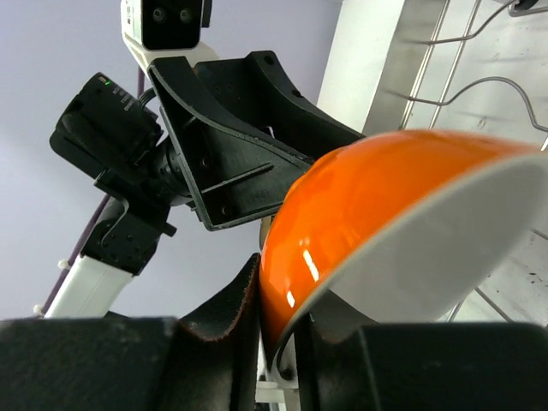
(1) Find the depth of the surface at (216,350). (Unit: millimeters) Digits only.
Solution: 48
(2) Find the depth of the orange bowl at (384,197). (Unit: millimeters) Digits only.
Solution: 73
(3) Find the depth of the surface at (103,372). (Unit: millimeters) Digits only.
Solution: 31
(4) Find the depth of the surface at (98,266). (Unit: millimeters) Digits only.
Solution: 305
(5) Find the depth of the surface at (399,61). (Unit: millimeters) Digits only.
Solution: 230
(6) Find the depth of the surface at (280,164). (Unit: millimeters) Digits only.
Solution: 159
(7) what depth is the surface at (246,339) at
(Unit: millimeters) Digits only.
Solution: 83
